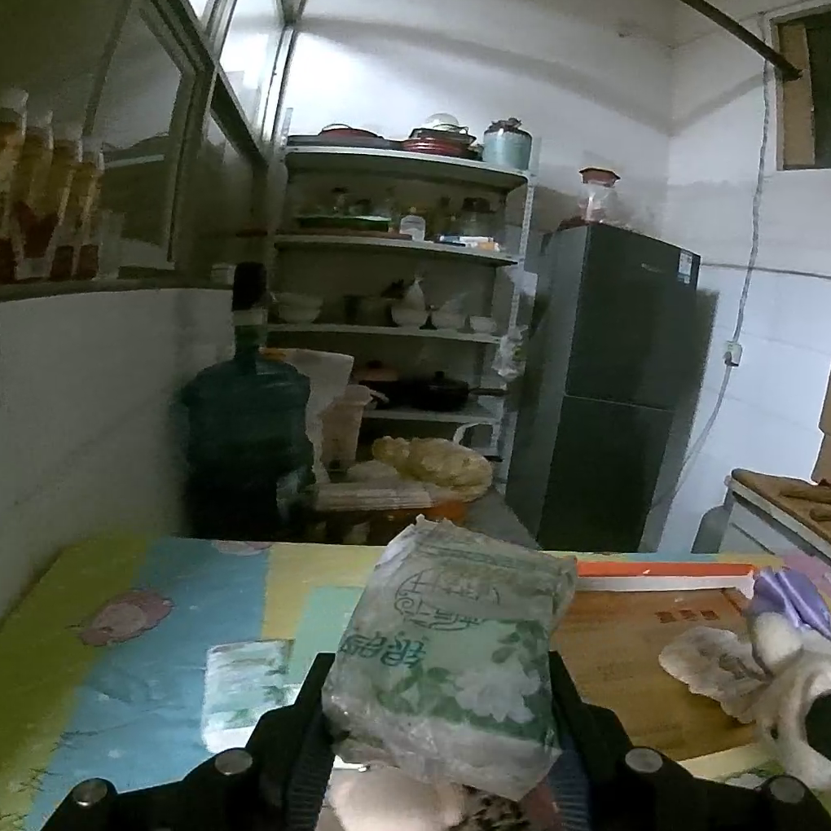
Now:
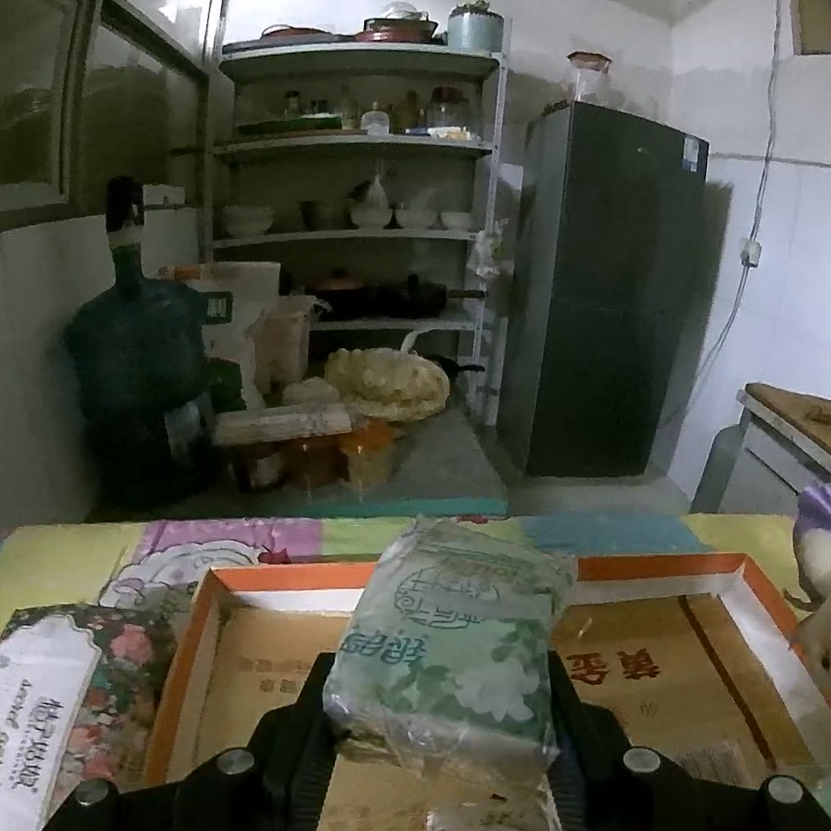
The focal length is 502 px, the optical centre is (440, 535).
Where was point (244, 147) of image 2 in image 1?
[302, 238]
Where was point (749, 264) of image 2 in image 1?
[732, 363]
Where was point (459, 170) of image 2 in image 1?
[481, 275]
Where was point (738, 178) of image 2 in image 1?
[724, 285]
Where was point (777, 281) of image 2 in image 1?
[756, 376]
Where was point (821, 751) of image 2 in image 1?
hidden
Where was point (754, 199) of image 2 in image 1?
[737, 304]
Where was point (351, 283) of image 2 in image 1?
[386, 376]
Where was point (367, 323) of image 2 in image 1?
[403, 413]
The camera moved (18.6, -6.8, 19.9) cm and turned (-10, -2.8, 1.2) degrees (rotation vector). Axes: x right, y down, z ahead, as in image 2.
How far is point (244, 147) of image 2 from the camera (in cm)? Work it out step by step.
Same point in image 1: (302, 238)
Lens distortion: too large to triangulate
Estimated depth ≈ 120.9 cm
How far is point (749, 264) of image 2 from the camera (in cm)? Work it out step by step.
Same point in image 1: (732, 363)
Lens distortion: too large to triangulate
Estimated depth ≈ 138.8 cm
